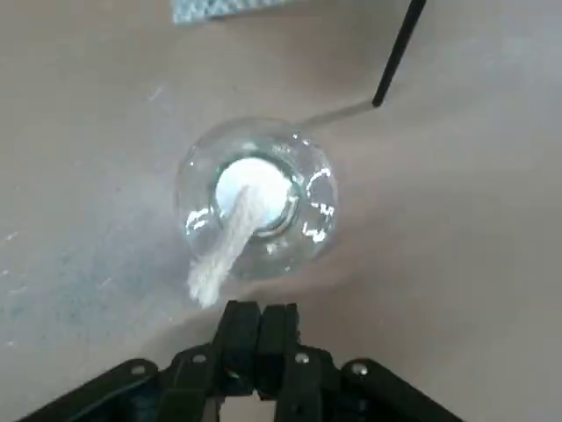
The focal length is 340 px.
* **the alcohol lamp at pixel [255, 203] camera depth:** 10.6 cm
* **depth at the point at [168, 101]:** 20.3 cm
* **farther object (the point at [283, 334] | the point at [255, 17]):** the point at [255, 17]
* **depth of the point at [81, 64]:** 20.0 cm
